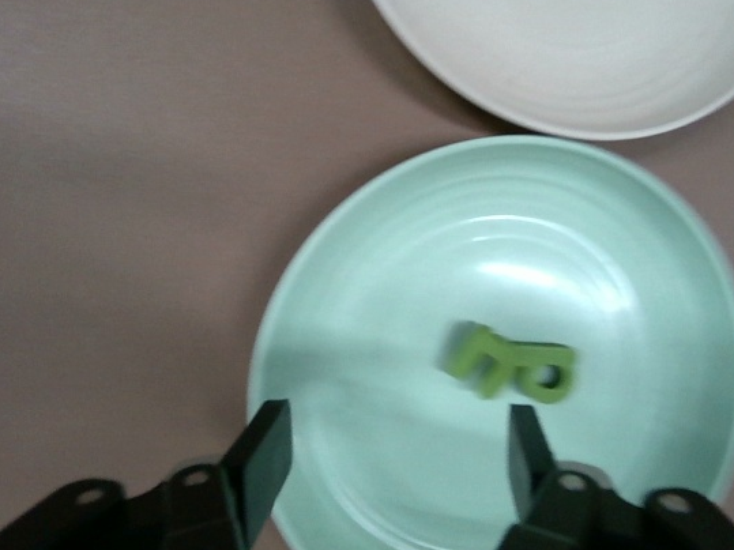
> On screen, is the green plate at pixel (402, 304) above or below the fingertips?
above
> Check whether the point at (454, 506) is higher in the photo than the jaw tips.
no
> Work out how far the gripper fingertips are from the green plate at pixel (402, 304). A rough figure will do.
approximately 6 cm
